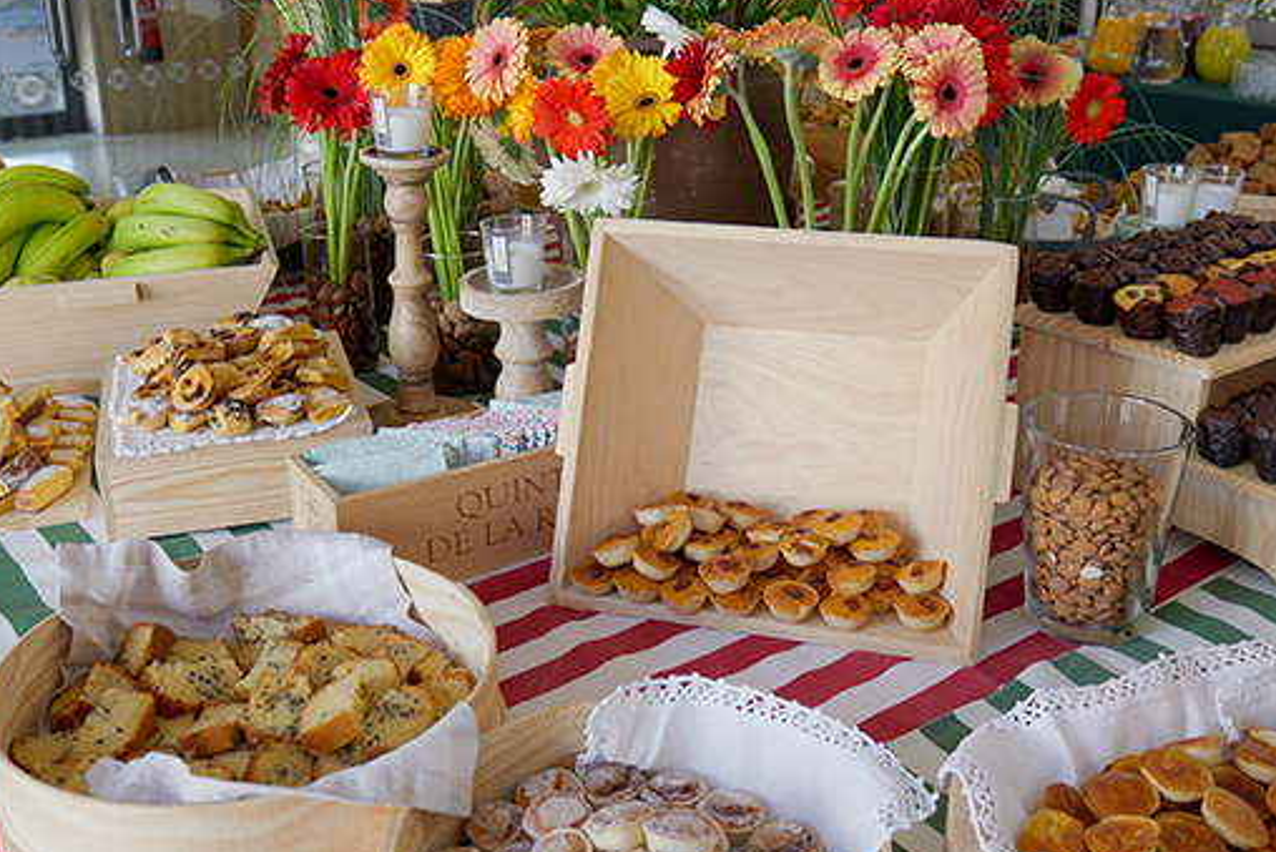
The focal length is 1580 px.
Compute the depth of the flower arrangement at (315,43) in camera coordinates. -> roughly 1.925 m
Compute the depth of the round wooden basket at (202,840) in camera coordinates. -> roughly 1.021 m
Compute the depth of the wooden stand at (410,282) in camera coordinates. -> roughly 1.732 m
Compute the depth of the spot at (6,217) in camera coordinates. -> roughly 1.946 m
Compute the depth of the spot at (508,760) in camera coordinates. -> roughly 1.094 m
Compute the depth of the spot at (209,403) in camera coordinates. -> roughly 1.604 m
